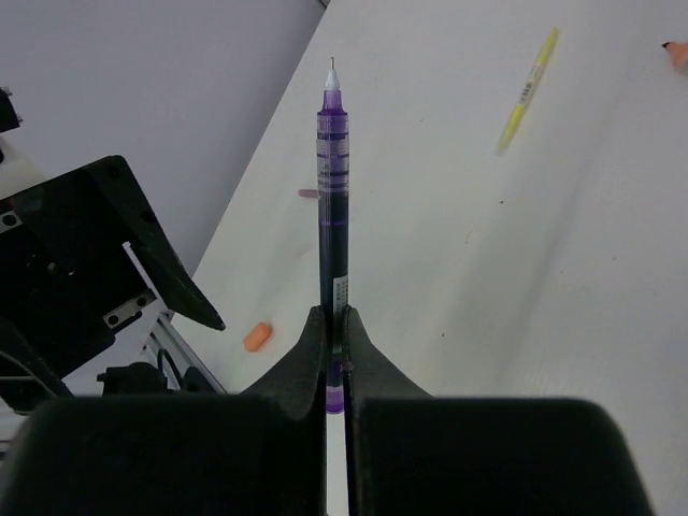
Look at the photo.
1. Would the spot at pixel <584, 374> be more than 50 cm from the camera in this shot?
nope
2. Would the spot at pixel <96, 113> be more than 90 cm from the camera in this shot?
nope
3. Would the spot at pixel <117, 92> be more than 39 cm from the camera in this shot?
yep
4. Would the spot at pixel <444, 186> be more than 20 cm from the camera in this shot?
yep
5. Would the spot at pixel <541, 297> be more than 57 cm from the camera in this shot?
nope
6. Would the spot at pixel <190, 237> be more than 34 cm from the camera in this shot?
yep
